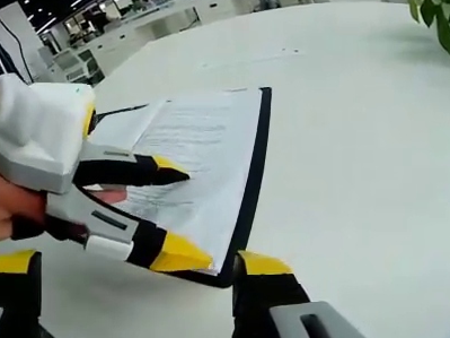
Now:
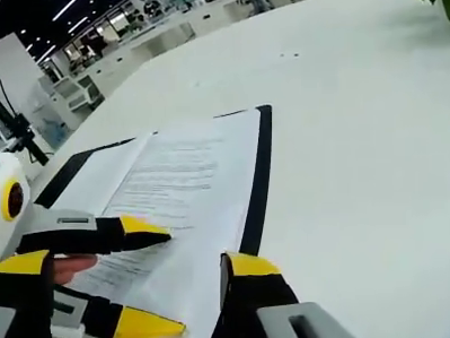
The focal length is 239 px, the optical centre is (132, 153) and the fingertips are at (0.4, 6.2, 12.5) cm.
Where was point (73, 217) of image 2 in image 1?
[116, 151]
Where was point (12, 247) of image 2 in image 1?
[75, 167]
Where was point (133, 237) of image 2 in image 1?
[163, 173]
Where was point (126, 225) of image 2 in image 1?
[158, 161]
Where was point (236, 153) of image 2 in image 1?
[240, 120]
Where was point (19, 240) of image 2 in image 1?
[79, 162]
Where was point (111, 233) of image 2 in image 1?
[145, 168]
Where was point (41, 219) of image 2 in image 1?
[91, 151]
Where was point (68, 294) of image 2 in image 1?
[119, 214]
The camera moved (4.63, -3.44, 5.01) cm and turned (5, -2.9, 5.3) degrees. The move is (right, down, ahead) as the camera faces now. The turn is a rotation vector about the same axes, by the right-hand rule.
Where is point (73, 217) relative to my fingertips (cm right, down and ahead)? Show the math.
Same point in image 1: (116, 151)
Lens distortion: small
Without the rotation = (116, 151) rotated by (-5, 2.9, -5.3) degrees = (129, 173)
Shift in x = 129 − 73 = 56 px
Pixels from centre = 129 − 132 = -3 px
Depth = (focal length × move right − pixels from centre × move ahead) / shift = (239 × 4.63 − (-3) × 5.01) / 56 = (1106.57 − (-15.03)) / 56 = 1121.6 / 56 = 20.0 cm
Right of the camera ≈ -5.1 cm
Down from the camera ≈ 5.6 cm
Offset = (right, down, depth) − fingertips = (-5.1, 5.6, 20.0) − (0.4, 6.2, 12.5) = (-5.5, -0.6, 7.5) cm
Is that point where the fingertips would close? no
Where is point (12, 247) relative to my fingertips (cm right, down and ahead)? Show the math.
Same point in image 1: (75, 167)
Lens distortion: too large to triangulate
Depth ≈ 13.8 cm
Right of the camera ≈ -8.1 cm
Down from the camera ≈ 6.3 cm
Offset = (right, down, depth) − fingertips = (-8.1, 6.3, 13.8) − (0.4, 6.2, 12.5) = (-8.5, 0.1, 1.3) cm
Is that point where the fingertips would close? no
